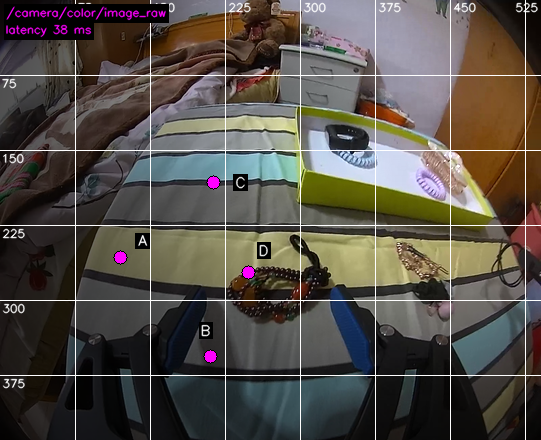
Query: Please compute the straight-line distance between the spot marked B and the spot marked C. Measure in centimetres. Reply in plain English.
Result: The estimated distance from the spot marked C to the spot marked B is 14.7 cm.
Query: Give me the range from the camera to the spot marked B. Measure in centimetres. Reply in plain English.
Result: The depth of the spot marked B is 10.4 cm.
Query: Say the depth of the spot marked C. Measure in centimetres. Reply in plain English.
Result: The estimated depth of the spot marked C from the camera is 18.6 cm.
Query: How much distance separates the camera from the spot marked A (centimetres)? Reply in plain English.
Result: From the lens, the spot marked A is about 13.6 cm away.
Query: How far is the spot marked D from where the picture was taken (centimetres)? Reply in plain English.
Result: The range from the camera to the spot marked D is 13.3 cm.
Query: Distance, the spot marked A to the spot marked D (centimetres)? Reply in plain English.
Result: Measured in 3D, the distance from the spot marked A to the spot marked D is 10.6 cm.
